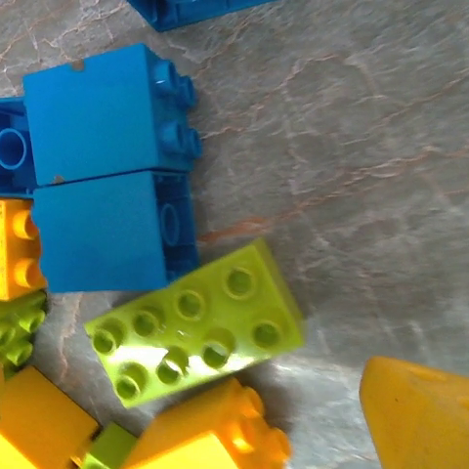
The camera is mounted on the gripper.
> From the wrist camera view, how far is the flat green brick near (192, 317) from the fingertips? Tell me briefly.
Around 20 millimetres, I'd say.
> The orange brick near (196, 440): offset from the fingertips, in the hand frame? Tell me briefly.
4 millimetres to the right, 25 millimetres down and 0 millimetres forward.
